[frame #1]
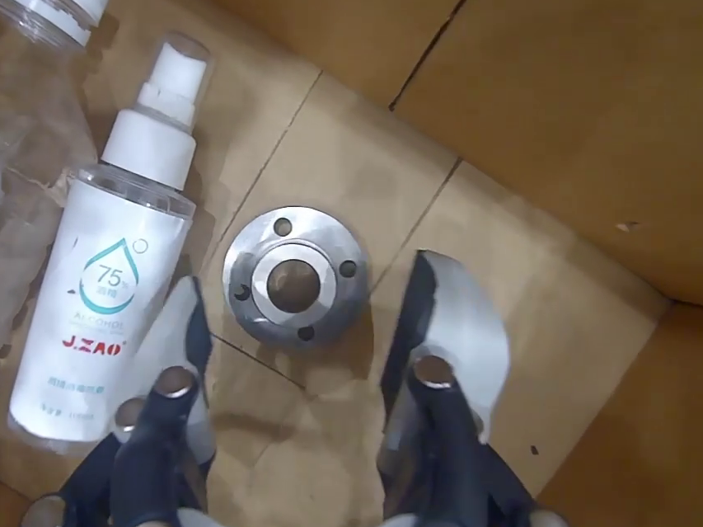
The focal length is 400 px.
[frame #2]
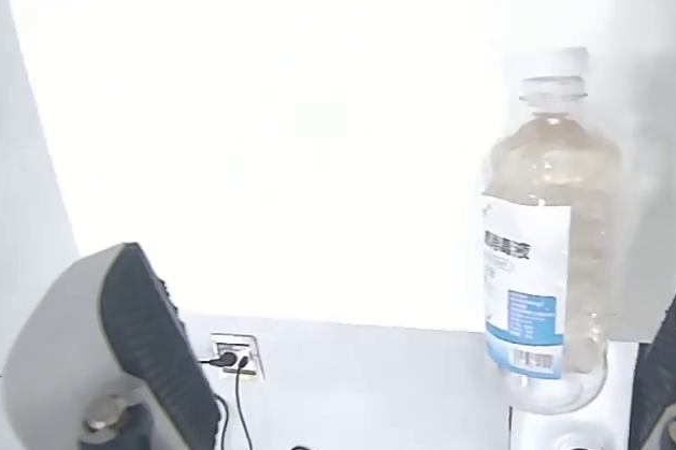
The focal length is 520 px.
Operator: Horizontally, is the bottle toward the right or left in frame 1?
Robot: left
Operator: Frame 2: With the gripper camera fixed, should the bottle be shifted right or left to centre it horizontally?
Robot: left
